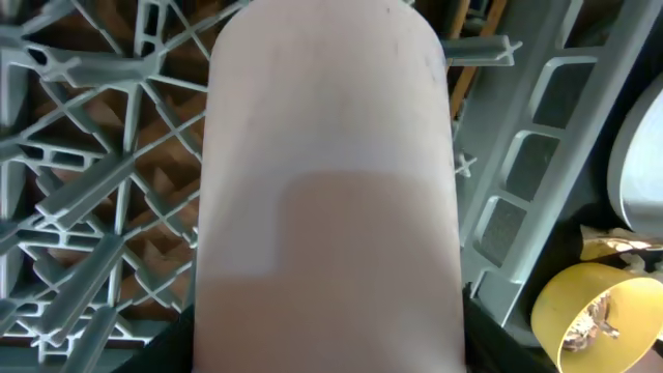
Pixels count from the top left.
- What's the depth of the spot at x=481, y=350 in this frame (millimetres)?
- 79 millimetres.
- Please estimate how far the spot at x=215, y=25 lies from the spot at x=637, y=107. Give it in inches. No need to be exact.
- 13 inches.
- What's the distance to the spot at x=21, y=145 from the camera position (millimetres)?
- 176 millimetres.
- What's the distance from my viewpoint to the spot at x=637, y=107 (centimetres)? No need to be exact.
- 28 centimetres.
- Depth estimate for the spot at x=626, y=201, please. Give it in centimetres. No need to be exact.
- 32 centimetres.
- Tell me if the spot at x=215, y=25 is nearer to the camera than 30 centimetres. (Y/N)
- Y.
